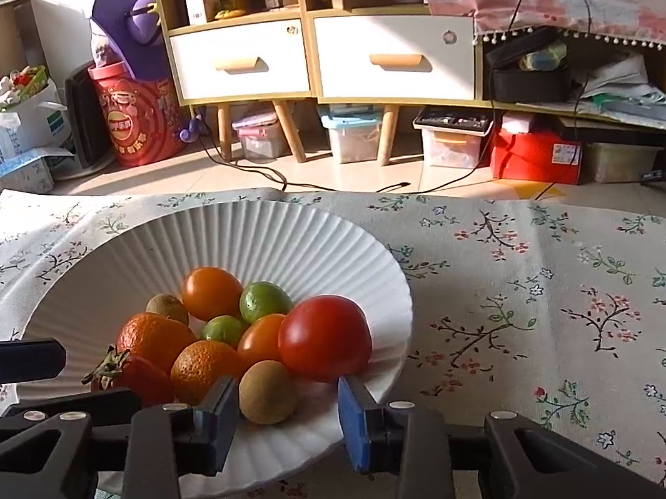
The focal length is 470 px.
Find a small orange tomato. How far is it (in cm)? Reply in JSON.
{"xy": [258, 345], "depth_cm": 20.9}
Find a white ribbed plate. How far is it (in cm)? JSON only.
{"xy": [303, 249], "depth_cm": 27.8}
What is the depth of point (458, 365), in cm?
22.1
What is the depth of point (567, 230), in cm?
28.9
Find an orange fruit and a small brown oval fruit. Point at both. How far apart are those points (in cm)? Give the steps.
Orange fruit: pixel (202, 361), depth: about 19.2 cm
Small brown oval fruit: pixel (268, 398), depth: about 18.1 cm
Offset across the image: about 3.1 cm
Depth offset = 19.2 - 18.1 = 1.1 cm
Distance = sqrt(offset across the image^2 + depth offset^2) = sqrt(3.1^2 + 1.1^2) = 3.3 cm
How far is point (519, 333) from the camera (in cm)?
23.0
